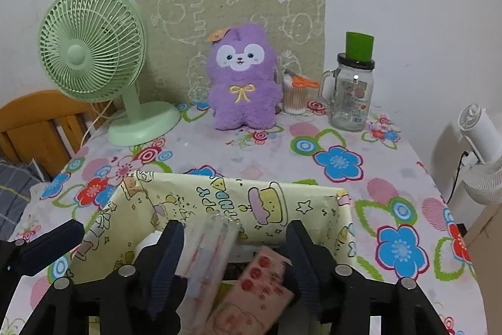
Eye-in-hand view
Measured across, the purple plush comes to 12.4 centimeters.
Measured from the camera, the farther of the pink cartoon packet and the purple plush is the purple plush.
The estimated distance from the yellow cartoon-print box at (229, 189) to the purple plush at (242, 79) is 26.7 centimeters.
